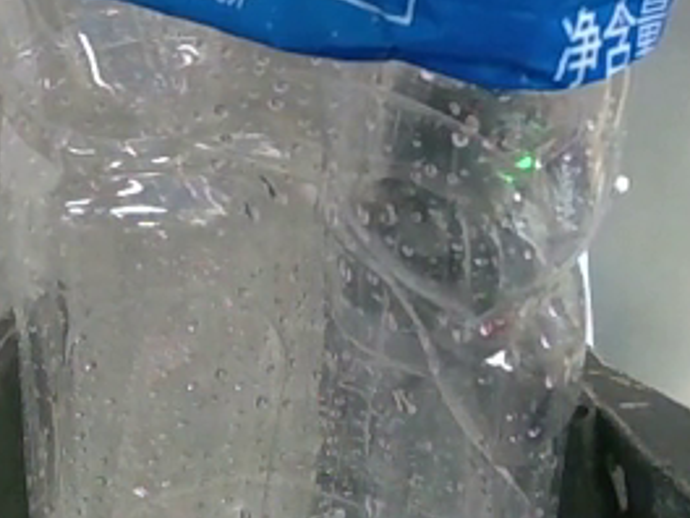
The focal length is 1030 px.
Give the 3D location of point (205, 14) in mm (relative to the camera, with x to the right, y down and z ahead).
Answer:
(-11, -19, 78)

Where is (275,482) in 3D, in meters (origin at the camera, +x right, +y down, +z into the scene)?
(-0.007, 0.023, 0.106)

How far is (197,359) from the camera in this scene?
0.101m

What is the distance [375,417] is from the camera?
0.100 m

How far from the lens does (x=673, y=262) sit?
578 mm

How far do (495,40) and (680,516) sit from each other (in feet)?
0.127

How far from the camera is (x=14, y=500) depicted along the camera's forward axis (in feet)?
0.388

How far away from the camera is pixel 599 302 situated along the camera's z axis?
546 mm

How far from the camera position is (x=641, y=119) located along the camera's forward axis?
0.647 metres

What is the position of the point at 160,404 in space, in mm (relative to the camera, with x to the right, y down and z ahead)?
(-19, 15, 104)

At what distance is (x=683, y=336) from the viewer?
0.548 metres

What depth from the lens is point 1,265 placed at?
451mm

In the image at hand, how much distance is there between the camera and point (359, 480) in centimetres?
10.4
